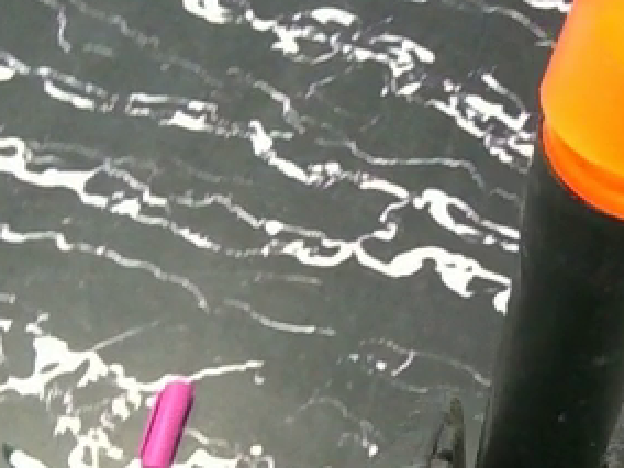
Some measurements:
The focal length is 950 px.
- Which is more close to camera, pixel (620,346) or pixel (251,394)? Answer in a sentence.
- Pixel (620,346) and pixel (251,394) differ in depth, and the closer of them is pixel (620,346).
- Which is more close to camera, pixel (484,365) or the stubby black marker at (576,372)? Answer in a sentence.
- Pixel (484,365) and the stubby black marker at (576,372) differ in depth, and the closer of them is the stubby black marker at (576,372).
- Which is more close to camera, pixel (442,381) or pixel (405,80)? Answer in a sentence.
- Pixel (442,381) and pixel (405,80) differ in depth, and the closer of them is pixel (442,381).
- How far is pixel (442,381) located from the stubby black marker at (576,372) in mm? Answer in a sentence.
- The direct distance between pixel (442,381) and the stubby black marker at (576,372) works out to 374 mm.
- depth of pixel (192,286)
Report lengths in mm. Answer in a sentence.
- The distance from the camera to pixel (192,286) comes out to 475 mm.
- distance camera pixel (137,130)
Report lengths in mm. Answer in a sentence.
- The z-distance from the camera to pixel (137,130) is 527 mm.
